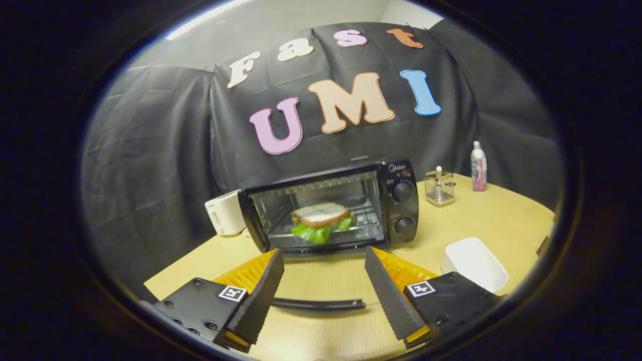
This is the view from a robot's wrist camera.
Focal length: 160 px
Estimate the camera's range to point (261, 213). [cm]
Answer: ~33.3 centimeters
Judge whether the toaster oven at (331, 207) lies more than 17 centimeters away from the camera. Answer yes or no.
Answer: yes
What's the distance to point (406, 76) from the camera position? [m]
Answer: ~0.556 meters
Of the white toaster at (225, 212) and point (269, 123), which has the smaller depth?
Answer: the white toaster at (225, 212)
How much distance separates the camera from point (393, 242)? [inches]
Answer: ~11.1 inches
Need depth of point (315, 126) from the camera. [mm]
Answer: ~722 millimeters
